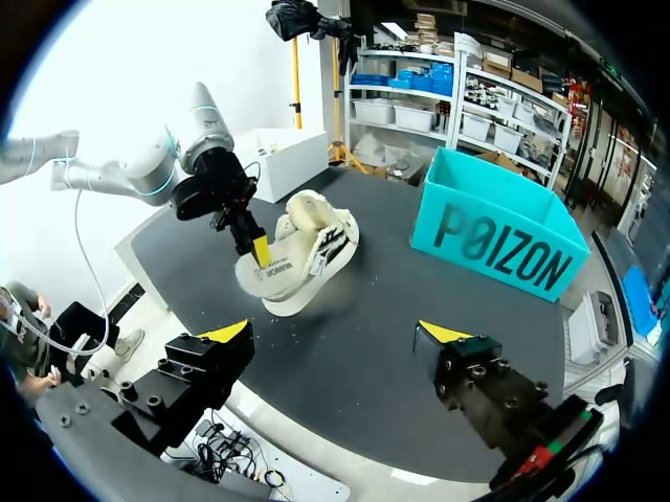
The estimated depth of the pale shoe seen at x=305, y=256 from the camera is 341 millimetres.
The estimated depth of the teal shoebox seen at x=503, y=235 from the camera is 315 millimetres.
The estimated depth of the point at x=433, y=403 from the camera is 224 millimetres.
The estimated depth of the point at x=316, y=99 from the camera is 2007 millimetres.
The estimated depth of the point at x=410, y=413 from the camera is 218 millimetres.
